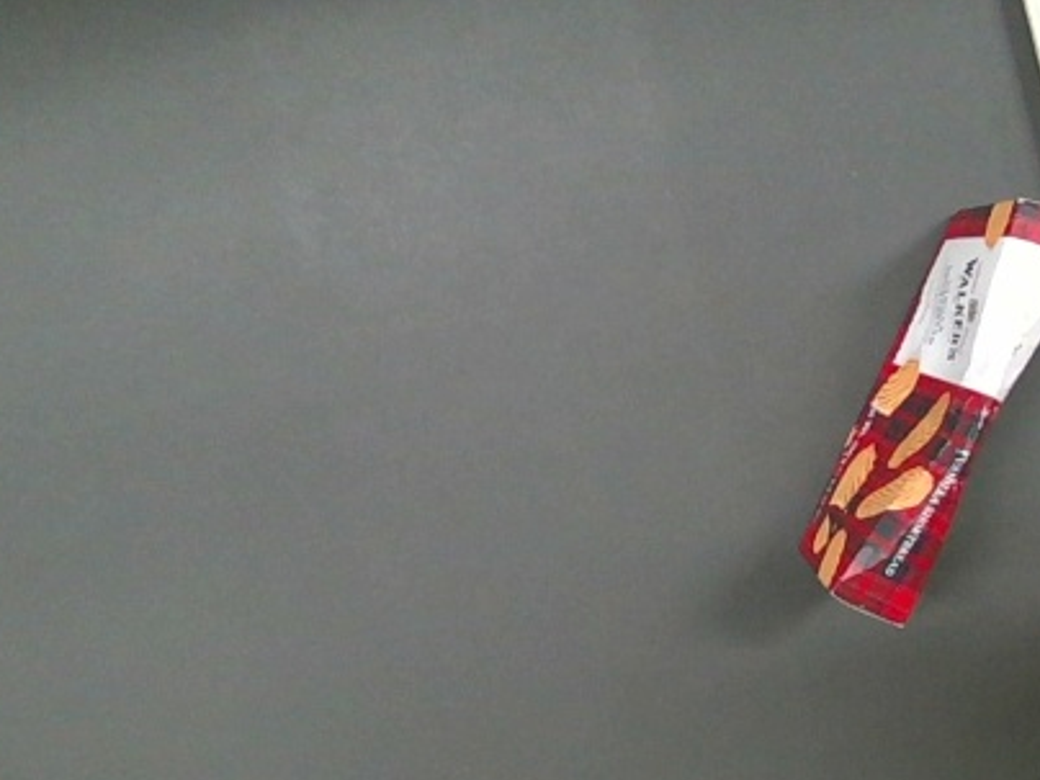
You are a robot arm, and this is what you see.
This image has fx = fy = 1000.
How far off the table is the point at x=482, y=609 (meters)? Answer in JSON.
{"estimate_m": 0.000}
